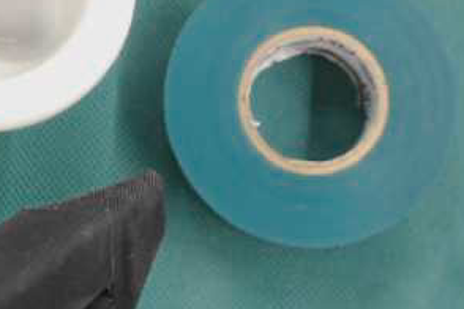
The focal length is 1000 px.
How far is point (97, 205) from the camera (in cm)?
14.2
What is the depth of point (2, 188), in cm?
25.3
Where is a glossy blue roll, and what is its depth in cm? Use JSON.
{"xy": [284, 207], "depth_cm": 24.3}
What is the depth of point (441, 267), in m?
0.26
